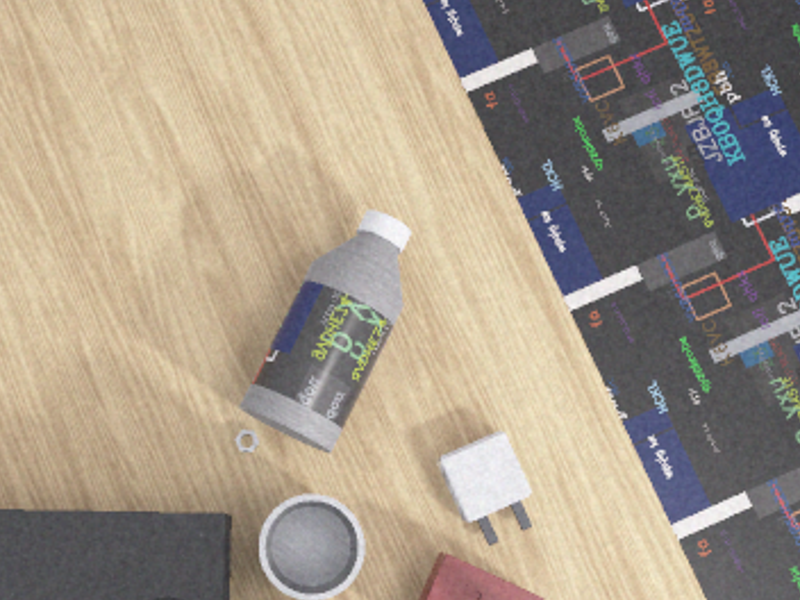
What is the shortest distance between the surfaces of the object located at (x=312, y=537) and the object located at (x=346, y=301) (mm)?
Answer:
28 millimetres
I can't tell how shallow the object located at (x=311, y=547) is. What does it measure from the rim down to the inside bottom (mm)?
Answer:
80 millimetres
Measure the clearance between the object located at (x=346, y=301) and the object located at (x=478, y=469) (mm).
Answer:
61 millimetres
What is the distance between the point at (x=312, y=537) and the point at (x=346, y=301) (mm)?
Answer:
146 millimetres
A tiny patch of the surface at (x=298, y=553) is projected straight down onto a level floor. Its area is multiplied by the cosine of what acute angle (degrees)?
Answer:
0°
